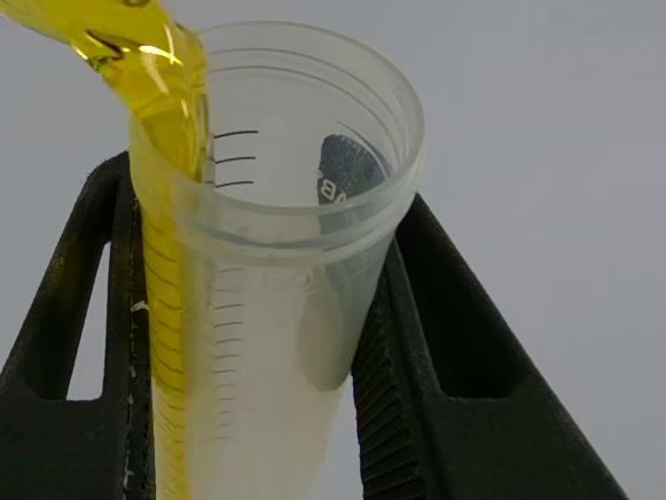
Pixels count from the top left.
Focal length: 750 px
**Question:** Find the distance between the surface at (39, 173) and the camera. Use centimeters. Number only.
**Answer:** 31.8

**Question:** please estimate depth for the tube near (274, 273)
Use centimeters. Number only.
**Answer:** 12.1

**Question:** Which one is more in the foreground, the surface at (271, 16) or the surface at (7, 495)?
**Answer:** surface at (7, 495)

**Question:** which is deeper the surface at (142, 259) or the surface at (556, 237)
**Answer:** surface at (556, 237)

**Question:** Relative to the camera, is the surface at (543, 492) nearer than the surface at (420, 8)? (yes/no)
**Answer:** yes

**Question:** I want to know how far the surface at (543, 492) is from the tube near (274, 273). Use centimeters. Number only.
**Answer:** 4.8

